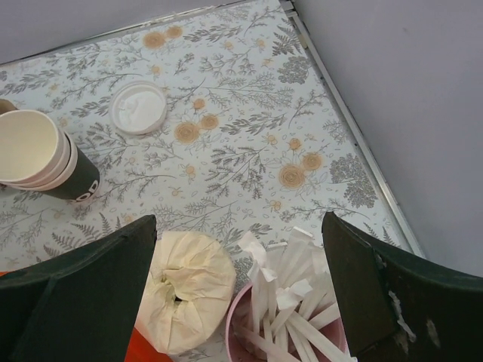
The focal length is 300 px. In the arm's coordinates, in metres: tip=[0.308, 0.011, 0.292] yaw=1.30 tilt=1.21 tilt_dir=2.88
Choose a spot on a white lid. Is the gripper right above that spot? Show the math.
White lid: at (138, 107)
Going straight down, the gripper lands at: (241, 245)
Gap right in the image ≈ -0.173 m
Gap up in the image ≈ 0.246 m
Image right, in the arm's axes = (cos(yaw), sin(yaw)) = (cos(1.30), sin(1.30)) = (0.267, 0.964)
Image up, in the arm's axes = (-sin(yaw), cos(yaw)) = (-0.964, 0.267)
Move = gap right × image right + gap up × image up = -0.173 × (0.267, 0.964) + 0.246 × (-0.964, 0.267) = (-0.283, -0.101) m
New position = tip + move = (0.308, 0.011) + (-0.283, -0.101) = (0.025, -0.090) m
Distance to move = √((-0.283)² + (-0.101)²) = 0.300 m
Lined up (within 0.02 m)? 0.300 ≥ 0.02, so no
